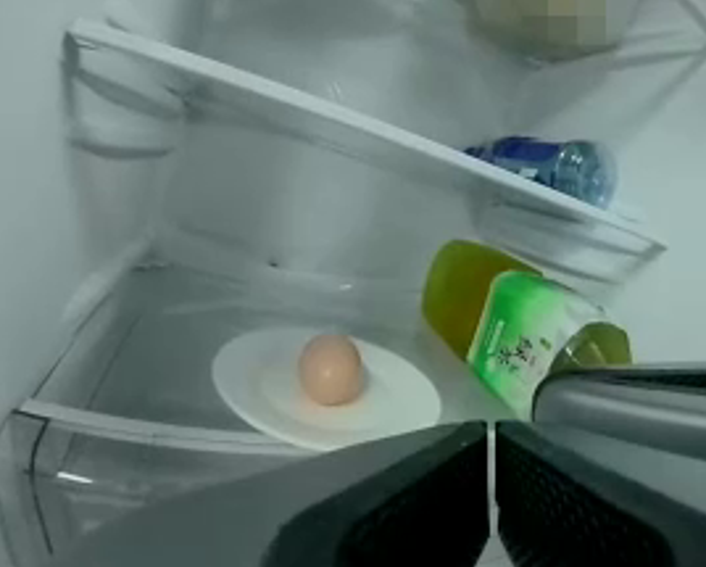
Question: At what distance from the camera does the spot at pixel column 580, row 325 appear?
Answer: I'd estimate 239 mm.

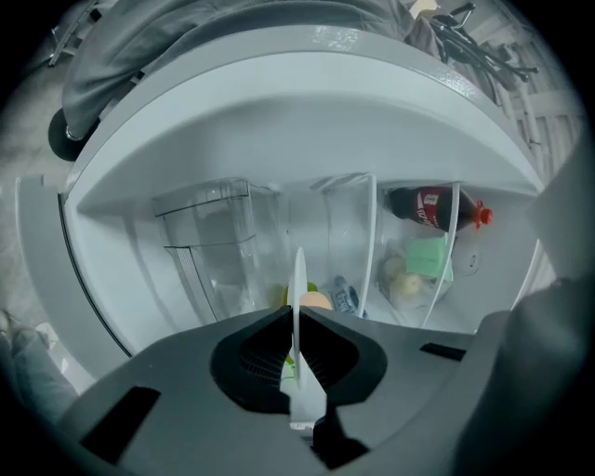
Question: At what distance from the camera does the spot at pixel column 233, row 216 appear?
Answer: I'd estimate 158 mm.

